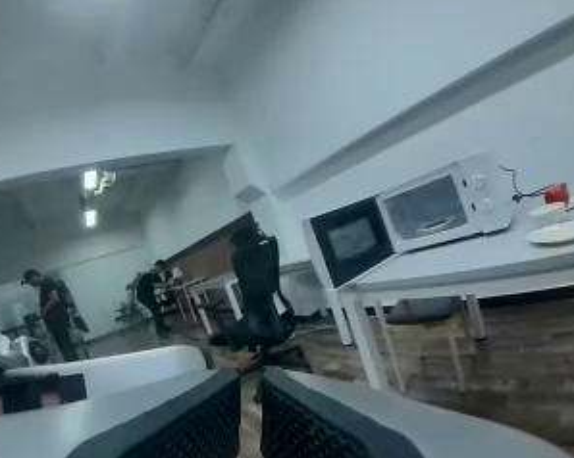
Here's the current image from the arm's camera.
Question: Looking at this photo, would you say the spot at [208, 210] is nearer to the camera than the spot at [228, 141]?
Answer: No.

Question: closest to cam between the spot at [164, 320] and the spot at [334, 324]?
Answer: I'd say the spot at [334, 324].

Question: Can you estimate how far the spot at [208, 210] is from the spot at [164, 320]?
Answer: Around 6.5 feet, point to point.

